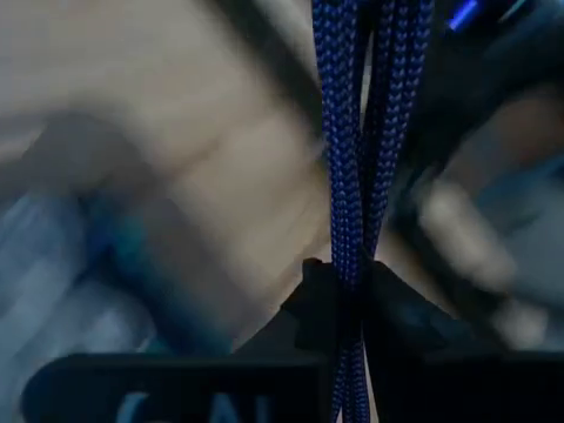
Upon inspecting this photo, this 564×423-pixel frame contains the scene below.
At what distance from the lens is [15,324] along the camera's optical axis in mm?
201

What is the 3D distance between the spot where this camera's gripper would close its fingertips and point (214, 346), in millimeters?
199

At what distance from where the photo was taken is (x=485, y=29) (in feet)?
1.043

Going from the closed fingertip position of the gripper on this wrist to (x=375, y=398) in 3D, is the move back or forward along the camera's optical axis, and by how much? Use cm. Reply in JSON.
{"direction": "back", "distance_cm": 2.7}

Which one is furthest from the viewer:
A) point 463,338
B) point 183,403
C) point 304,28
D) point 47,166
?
point 304,28

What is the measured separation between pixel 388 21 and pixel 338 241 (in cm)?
4.8

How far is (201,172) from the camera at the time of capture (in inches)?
13.40

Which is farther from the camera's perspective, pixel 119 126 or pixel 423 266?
pixel 423 266

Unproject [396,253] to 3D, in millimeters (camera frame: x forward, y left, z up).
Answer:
(431, -133, -48)

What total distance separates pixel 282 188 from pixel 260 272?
3.65 inches

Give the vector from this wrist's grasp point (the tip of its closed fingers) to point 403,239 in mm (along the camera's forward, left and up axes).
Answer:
(335, -126, -13)

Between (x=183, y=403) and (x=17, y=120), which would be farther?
(x=17, y=120)

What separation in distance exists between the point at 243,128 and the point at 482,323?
0.367 m

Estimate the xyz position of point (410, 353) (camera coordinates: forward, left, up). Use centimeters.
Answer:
(6.0, -2.1, -2.3)

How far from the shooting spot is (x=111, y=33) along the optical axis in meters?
0.349

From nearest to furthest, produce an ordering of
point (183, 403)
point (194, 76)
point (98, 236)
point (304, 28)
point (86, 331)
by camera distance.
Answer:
1. point (183, 403)
2. point (86, 331)
3. point (98, 236)
4. point (194, 76)
5. point (304, 28)

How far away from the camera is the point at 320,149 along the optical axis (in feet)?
1.419

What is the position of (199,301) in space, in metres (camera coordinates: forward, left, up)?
(0.294, 0.062, -0.068)

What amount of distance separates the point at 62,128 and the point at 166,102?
89mm

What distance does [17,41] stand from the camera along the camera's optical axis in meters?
0.302

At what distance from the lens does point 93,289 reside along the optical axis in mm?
229

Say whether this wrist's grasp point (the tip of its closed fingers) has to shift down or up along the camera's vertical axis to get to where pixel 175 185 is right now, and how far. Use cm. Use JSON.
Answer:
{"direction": "up", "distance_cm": 4.2}

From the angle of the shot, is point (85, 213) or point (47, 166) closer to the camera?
point (85, 213)

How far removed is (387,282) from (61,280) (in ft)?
0.654

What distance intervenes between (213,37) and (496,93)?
0.291 m

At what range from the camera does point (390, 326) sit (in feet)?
0.228

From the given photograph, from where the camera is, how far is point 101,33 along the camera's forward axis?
0.344 m
